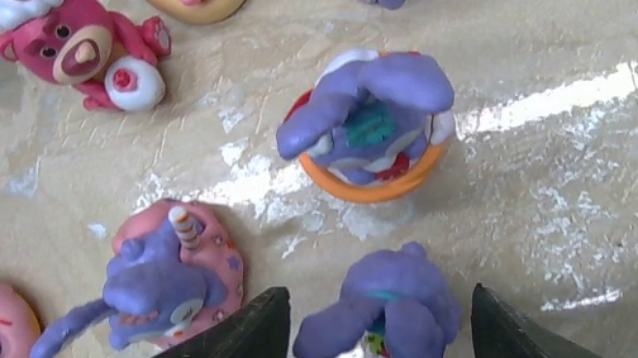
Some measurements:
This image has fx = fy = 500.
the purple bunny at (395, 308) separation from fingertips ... 17 mm
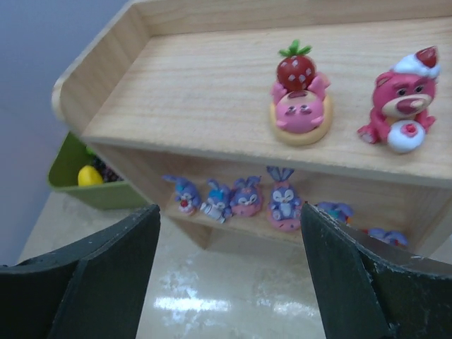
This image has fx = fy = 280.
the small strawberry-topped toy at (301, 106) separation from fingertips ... 102 mm
